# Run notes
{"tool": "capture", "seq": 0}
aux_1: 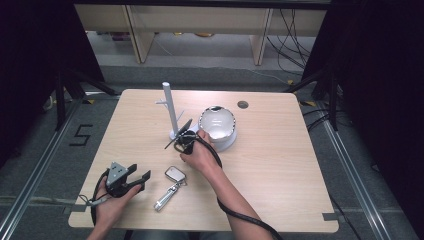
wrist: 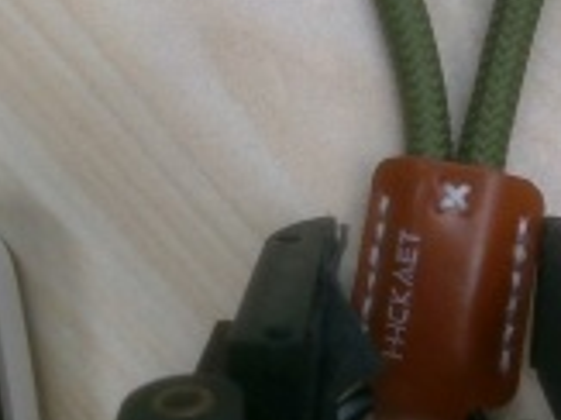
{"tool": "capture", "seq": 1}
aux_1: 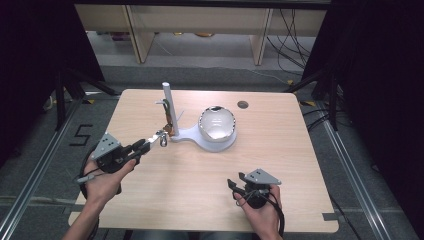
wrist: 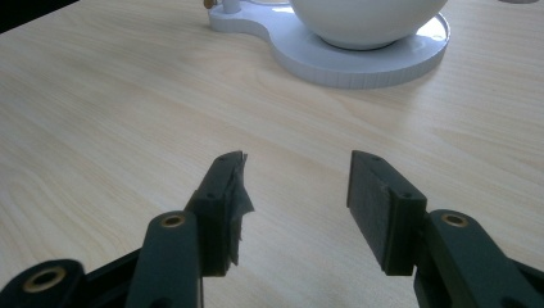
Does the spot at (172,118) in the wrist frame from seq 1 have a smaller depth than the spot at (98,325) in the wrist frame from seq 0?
no
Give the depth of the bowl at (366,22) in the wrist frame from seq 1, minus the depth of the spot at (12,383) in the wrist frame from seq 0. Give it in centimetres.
9.5 cm
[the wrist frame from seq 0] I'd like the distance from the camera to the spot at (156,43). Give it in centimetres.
approximately 12.1 cm
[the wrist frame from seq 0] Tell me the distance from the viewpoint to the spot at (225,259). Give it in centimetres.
approximately 11.7 cm
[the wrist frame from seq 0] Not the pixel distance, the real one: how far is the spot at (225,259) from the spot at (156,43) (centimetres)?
approximately 3.6 cm
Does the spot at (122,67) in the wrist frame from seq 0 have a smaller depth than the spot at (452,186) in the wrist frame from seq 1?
yes
